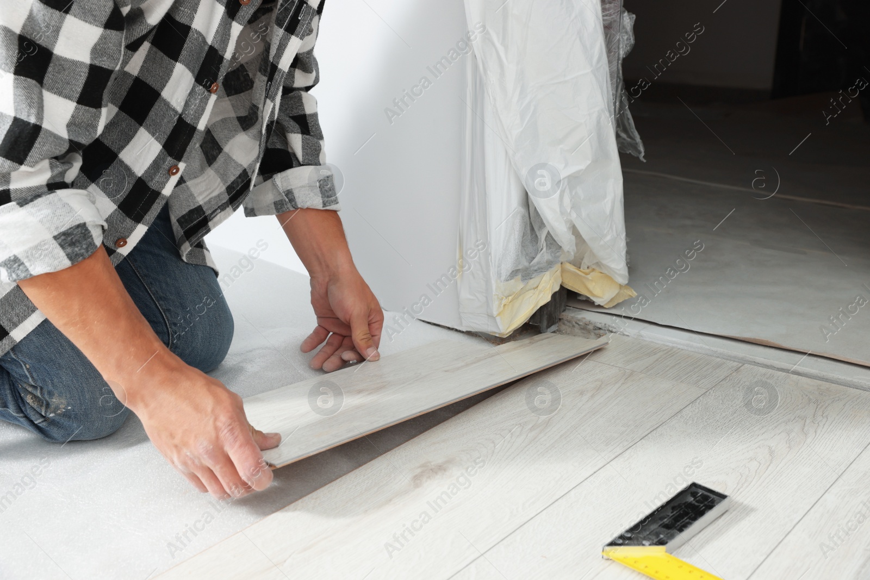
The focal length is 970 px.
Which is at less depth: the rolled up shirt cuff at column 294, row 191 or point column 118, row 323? point column 118, row 323
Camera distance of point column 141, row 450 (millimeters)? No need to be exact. 1146 mm
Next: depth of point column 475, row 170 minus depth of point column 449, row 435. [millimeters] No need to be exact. 190 mm
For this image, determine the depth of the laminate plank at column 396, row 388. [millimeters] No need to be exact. 1199 mm
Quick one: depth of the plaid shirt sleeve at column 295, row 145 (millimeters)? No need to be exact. 1252 mm
